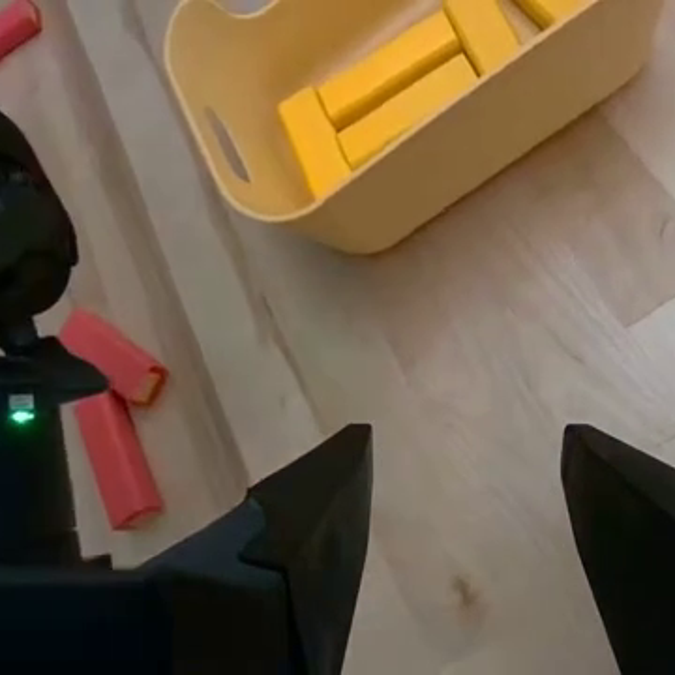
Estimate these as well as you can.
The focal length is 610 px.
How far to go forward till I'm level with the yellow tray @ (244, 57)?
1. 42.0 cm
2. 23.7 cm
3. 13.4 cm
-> 2.
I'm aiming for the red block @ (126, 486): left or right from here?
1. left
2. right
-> 1.
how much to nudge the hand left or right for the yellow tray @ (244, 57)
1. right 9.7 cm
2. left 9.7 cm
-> 2.
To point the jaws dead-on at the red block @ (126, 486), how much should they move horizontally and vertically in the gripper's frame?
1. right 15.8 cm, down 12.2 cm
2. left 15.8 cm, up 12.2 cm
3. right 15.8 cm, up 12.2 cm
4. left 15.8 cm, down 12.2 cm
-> 4.
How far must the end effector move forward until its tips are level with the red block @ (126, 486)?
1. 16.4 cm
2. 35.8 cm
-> 1.
